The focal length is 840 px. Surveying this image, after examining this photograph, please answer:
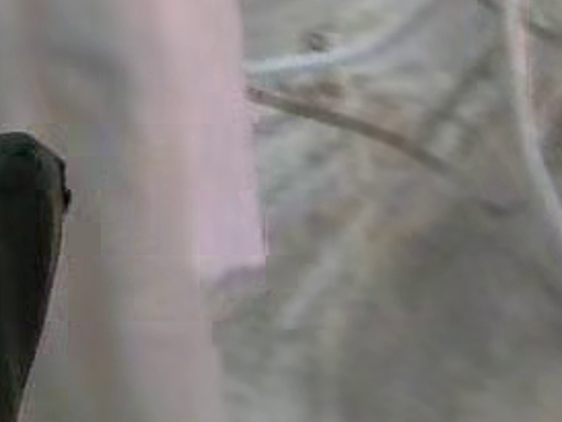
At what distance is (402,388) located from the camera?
0.948 meters

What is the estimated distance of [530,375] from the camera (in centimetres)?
96.7

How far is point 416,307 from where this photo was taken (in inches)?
39.64

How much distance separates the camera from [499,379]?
37.83 inches

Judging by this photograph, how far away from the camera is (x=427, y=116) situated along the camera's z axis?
1.202 meters

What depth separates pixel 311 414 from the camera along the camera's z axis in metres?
0.925

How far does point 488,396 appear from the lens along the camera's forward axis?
37.33 inches
